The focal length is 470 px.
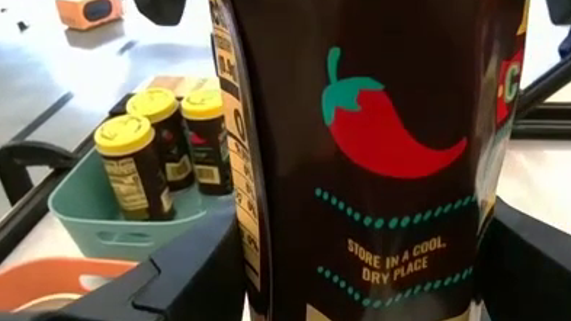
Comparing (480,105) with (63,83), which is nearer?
(480,105)

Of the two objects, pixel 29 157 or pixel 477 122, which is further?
pixel 29 157

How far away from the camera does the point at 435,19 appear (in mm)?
59

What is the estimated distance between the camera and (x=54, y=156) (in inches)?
21.83

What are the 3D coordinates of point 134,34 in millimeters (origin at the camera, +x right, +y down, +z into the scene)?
(-1170, -986, 3691)

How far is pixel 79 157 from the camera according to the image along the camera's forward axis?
1.879 feet

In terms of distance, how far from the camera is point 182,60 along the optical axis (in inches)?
126.16

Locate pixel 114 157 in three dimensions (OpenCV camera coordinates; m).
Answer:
(-0.149, -0.003, 0.421)

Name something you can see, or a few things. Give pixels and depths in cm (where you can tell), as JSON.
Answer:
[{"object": "teal bin", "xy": [80, 215]}, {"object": "dark spice jar", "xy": [398, 135], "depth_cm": 6.5}]

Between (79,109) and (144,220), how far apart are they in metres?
2.46

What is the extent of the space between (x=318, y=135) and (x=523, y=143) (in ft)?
1.88

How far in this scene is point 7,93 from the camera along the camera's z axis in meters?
2.93

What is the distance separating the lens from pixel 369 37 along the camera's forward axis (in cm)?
6.0

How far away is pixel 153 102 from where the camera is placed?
19.05 inches

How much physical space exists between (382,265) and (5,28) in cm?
465.0

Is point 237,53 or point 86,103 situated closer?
point 237,53

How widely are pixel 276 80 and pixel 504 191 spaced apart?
0.49 m

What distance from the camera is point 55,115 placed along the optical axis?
104.25 inches
